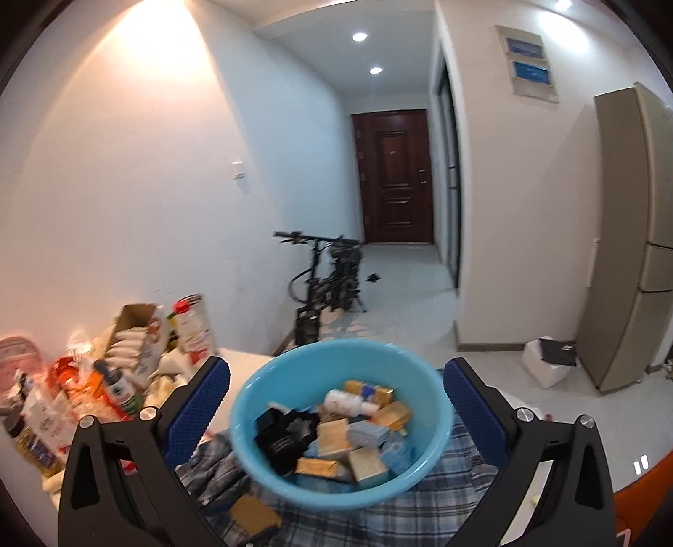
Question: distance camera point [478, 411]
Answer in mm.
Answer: 77

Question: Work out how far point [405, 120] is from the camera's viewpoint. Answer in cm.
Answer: 320.4

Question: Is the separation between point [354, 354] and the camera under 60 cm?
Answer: Yes.

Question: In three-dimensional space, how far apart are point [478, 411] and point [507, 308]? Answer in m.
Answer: 1.630

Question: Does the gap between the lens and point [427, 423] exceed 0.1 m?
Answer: Yes.

